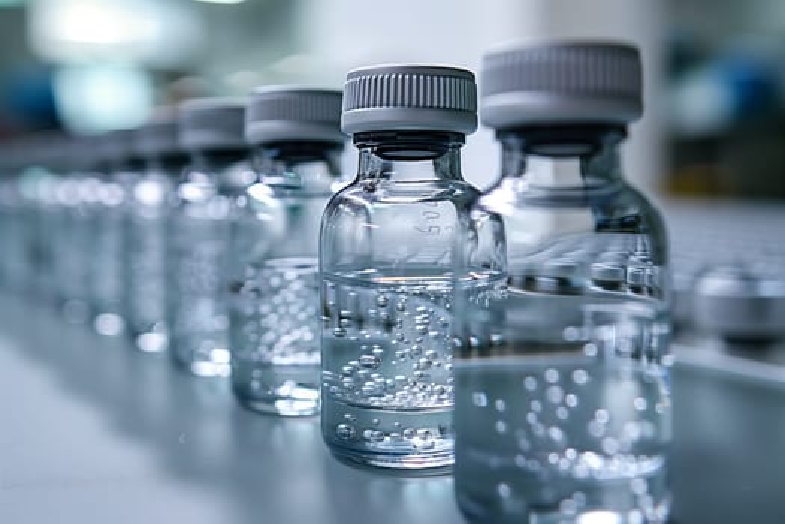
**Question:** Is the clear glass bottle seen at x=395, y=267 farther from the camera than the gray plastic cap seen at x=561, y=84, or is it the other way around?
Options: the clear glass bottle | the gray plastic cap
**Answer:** the clear glass bottle

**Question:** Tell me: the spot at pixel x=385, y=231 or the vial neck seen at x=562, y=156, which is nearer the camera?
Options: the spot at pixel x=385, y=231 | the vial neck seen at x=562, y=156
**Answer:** the vial neck seen at x=562, y=156

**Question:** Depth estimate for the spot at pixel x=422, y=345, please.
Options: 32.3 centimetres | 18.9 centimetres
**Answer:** 18.9 centimetres

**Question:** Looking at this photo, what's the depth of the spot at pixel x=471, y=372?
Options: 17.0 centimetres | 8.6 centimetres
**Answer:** 17.0 centimetres

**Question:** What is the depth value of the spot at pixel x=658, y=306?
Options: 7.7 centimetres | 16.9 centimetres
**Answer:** 16.9 centimetres

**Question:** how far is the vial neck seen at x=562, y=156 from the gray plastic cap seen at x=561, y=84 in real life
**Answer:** 1.3 centimetres

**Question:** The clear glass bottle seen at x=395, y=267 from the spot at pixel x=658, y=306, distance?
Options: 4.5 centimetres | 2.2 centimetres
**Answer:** 4.5 centimetres

